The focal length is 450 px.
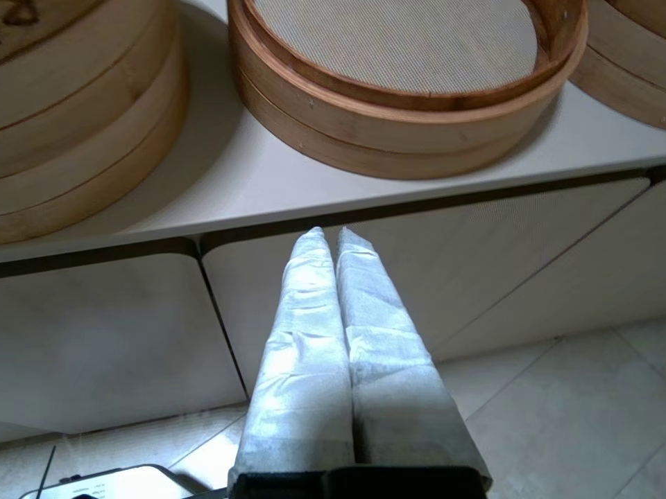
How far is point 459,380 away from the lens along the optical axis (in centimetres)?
110.5

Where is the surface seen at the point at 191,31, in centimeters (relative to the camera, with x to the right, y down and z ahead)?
(-12.3, -18.8, 37.3)

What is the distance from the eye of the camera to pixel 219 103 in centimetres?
34.9

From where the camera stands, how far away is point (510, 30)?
371 mm

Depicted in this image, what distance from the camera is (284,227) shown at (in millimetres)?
347

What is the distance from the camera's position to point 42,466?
1.051 meters

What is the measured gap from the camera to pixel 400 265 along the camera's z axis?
44.8 centimetres

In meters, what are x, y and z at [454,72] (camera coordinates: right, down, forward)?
(0.090, -0.134, 0.346)

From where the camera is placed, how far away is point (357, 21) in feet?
1.164

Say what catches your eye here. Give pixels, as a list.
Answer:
- cabinet fronts (55, 333)

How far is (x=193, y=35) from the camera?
0.372 m
